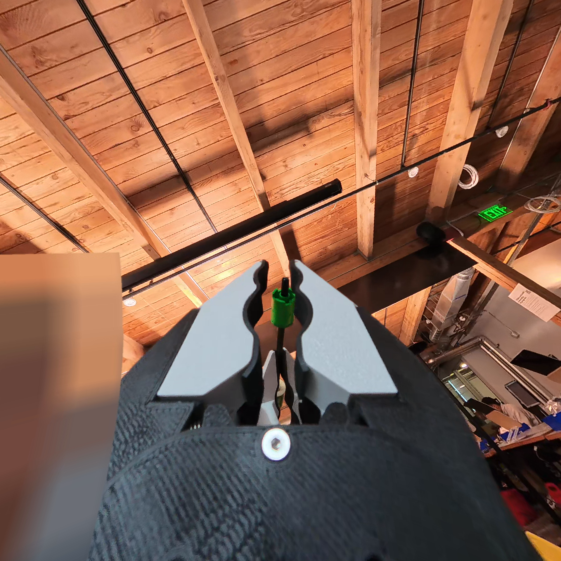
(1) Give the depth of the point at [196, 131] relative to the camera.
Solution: 2.07 meters.
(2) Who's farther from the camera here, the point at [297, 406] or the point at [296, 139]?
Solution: The point at [296, 139].
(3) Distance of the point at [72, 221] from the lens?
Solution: 2.21 meters.
